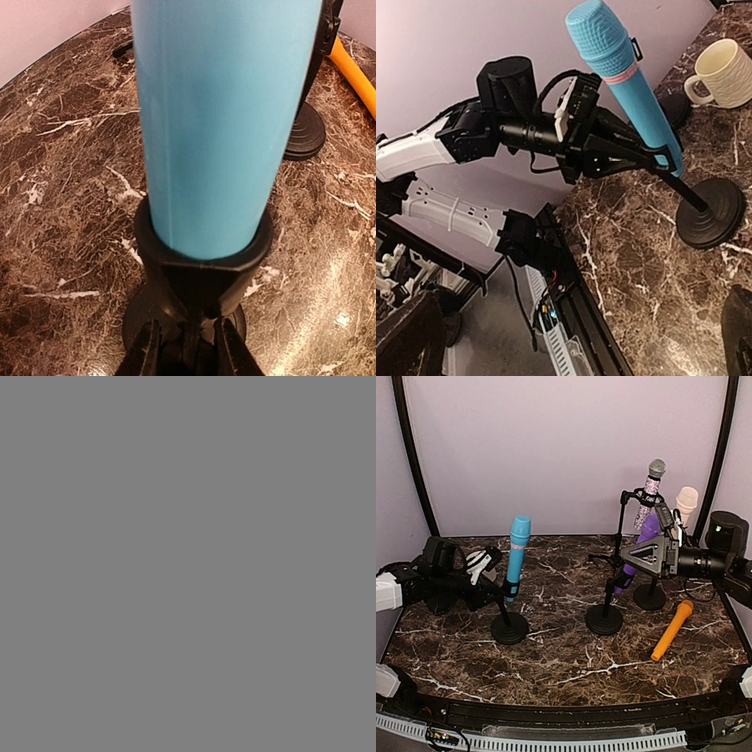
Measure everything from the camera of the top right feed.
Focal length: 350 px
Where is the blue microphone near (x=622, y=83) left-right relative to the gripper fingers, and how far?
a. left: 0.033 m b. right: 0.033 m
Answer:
b. right: 0.033 m
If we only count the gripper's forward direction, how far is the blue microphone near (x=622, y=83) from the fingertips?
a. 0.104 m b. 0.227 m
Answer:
b. 0.227 m
